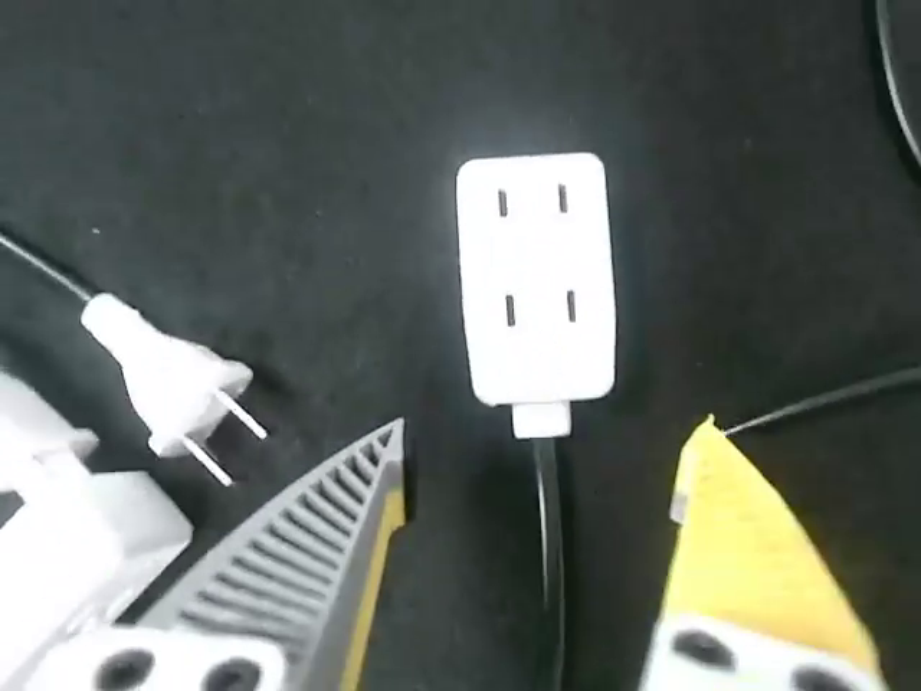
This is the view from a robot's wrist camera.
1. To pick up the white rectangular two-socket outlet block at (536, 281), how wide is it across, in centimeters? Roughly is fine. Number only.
3
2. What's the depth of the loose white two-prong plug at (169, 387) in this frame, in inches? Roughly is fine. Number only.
5
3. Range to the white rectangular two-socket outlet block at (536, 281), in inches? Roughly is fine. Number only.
5
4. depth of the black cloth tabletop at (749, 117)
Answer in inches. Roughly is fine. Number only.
6
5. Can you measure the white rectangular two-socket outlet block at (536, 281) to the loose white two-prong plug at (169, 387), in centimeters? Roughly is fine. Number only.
8
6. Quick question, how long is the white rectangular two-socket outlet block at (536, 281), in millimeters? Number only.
58
